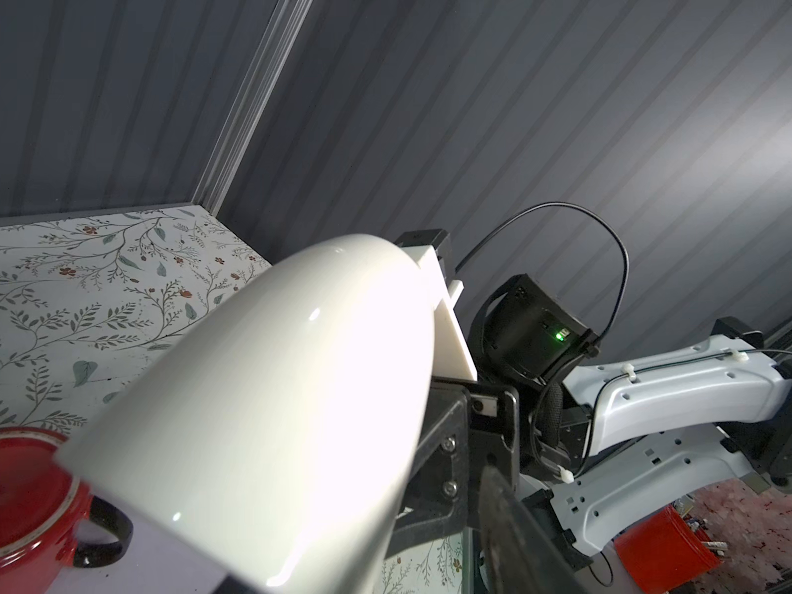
Operator: Could you tell me the side and height adjustment to line the gripper up with the red mug at (6, 508), in centimeters? Format: JSON Count right and down as positive.
Robot: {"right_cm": -21.9, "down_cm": 9.5}
